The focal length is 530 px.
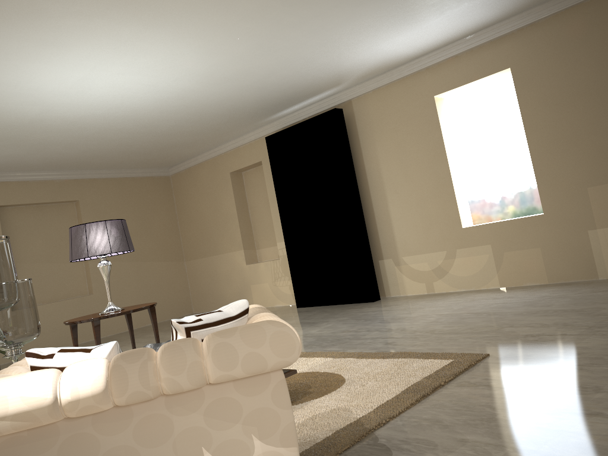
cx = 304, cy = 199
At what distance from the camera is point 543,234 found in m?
4.61

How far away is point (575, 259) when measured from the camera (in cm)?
445

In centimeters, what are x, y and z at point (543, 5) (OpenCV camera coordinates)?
(202, -164, 444)

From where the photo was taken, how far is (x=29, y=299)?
7.63ft

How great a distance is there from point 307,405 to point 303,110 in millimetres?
4478

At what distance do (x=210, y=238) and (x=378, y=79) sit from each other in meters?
3.69

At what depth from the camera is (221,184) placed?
7.66 meters

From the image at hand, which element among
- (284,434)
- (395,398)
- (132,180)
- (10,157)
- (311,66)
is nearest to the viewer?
(284,434)

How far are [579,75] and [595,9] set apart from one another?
1.72 ft

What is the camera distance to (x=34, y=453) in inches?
49.6

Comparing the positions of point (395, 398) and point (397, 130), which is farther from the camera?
point (397, 130)

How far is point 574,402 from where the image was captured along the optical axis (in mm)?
1879

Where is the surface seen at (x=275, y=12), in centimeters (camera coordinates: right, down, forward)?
(-20, -131, 369)

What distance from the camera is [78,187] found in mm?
7420

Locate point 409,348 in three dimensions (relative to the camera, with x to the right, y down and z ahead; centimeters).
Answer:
(64, 90, 319)

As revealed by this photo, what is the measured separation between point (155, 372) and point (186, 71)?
141 inches

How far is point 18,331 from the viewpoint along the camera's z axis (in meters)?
2.25

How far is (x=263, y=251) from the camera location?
24.5 ft

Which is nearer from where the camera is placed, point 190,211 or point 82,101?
point 82,101

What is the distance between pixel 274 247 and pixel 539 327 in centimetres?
459

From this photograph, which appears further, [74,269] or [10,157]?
[74,269]

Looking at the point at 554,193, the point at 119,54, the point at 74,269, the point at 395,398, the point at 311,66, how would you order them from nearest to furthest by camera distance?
the point at 395,398 < the point at 119,54 < the point at 554,193 < the point at 311,66 < the point at 74,269

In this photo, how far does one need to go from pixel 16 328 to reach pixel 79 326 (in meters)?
5.27
